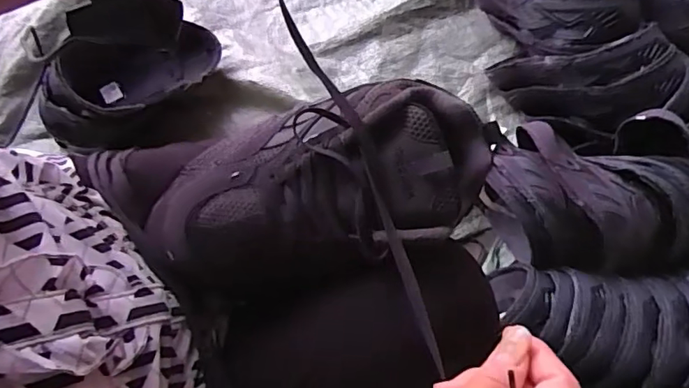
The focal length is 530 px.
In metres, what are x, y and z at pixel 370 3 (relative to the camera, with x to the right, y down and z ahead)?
(0.043, -0.317, 0.879)

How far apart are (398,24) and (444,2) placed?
84 mm

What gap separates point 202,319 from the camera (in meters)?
0.402

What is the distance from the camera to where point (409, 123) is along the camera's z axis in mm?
349

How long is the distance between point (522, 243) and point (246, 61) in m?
0.510

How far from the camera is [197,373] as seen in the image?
377 mm

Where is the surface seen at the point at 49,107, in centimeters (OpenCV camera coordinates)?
(-41.8, -12.3, 75.3)

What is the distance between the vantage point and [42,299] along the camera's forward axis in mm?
251

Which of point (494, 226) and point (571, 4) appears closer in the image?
point (571, 4)

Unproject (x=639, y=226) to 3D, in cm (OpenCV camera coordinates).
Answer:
(35.7, 3.9, 63.3)

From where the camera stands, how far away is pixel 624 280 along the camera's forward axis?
65.4cm

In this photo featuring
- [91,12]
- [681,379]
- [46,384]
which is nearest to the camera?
[46,384]

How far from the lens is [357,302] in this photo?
371 mm

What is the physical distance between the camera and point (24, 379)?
0.232 m

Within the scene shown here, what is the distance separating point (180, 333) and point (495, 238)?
21.22 inches

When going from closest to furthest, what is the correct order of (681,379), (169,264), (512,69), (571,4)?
(169,264) → (681,379) → (571,4) → (512,69)

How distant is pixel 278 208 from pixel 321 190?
1.28 inches

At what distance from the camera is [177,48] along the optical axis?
821 millimetres

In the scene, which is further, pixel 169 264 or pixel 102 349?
pixel 169 264

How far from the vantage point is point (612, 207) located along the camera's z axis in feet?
2.046

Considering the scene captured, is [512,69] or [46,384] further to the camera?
[512,69]

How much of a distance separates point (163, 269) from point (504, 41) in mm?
675

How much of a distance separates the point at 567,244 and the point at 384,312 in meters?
0.377
